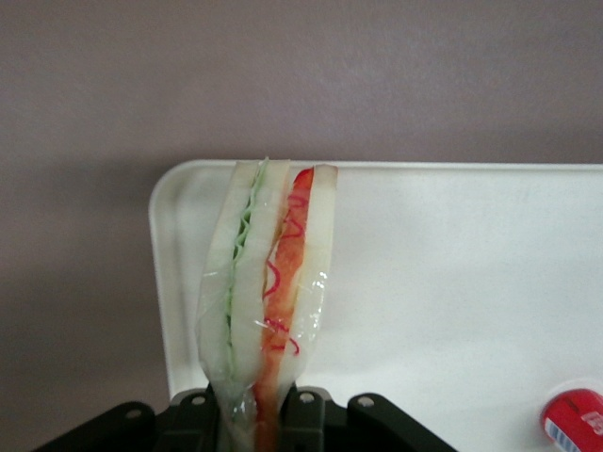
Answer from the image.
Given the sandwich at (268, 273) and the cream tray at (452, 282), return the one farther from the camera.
cream tray
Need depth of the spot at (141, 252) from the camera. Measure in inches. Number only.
9.5
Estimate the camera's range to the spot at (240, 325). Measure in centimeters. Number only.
11.6
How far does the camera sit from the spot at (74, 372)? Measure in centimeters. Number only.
26.5
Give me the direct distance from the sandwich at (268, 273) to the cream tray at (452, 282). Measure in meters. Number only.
0.173
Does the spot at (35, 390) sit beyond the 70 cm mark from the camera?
No
